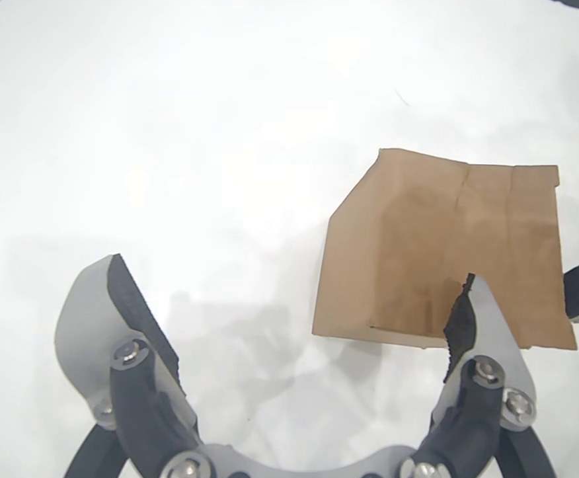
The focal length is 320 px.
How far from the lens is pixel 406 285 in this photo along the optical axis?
4.79 inches

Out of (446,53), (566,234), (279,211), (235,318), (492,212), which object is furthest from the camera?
(446,53)

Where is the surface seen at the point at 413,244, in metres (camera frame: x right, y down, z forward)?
(0.051, 0.002, 0.127)

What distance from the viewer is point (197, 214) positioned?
20.1cm

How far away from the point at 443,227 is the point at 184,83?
198 millimetres

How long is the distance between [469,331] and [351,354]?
0.365ft

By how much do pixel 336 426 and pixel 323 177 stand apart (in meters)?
0.162

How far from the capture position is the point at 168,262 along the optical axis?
0.619ft

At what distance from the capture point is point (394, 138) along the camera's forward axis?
254 mm

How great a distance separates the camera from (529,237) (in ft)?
0.412

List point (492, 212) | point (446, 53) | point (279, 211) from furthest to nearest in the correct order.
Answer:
point (446, 53) → point (279, 211) → point (492, 212)

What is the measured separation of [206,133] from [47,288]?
0.131 m

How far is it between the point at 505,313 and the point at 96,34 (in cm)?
29.8

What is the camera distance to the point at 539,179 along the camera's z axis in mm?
133

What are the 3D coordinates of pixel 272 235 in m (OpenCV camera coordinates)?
(-0.011, -0.002, 0.207)

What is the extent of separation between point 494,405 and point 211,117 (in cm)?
22.4

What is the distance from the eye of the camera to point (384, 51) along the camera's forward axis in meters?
0.284

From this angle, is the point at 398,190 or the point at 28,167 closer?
the point at 398,190

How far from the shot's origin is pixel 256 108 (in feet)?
0.772

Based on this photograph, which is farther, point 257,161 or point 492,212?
point 257,161

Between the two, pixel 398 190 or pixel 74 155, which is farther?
pixel 74 155

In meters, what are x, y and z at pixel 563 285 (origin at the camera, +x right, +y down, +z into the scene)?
(0.111, 0.018, 0.116)

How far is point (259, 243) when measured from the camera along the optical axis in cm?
20.3
